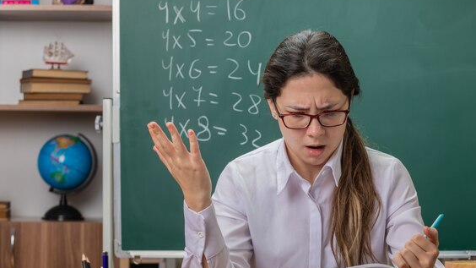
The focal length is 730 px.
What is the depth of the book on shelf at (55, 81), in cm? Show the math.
Endpoints: (20, 80), (91, 81)
Physical size ≈ 32.9 cm
Size in pixels = √((91 − 20)² + (81 − 80)²) = 71 px
Distance from the camera = focal length × physical size / size in pixels = 730 × 32.9 / 71 = 338.3 cm
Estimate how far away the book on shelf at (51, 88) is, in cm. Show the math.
Endpoints: (20, 87), (91, 88)
Physical size ≈ 32.5 cm
Size in pixels = √((91 − 20)² + (88 − 87)²) = 71 px
Distance from the camera = focal length × physical size / size in pixels = 730 × 32.5 / 71 = 334.2 cm
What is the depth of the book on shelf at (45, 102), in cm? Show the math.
Endpoints: (18, 102), (80, 102)
Physical size ≈ 28.5 cm
Size in pixels = 80 − 18 = 62 px
Distance from the camera = focal length × physical size / size in pixels = 730 × 28.5 / 62 = 335.6 cm
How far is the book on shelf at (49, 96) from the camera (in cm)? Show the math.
Endpoints: (23, 96), (83, 96)
Physical size ≈ 27.7 cm
Size in pixels = 83 − 23 = 60 px
Distance from the camera = focal length × physical size / size in pixels = 730 × 27.7 / 60 = 337.0 cm
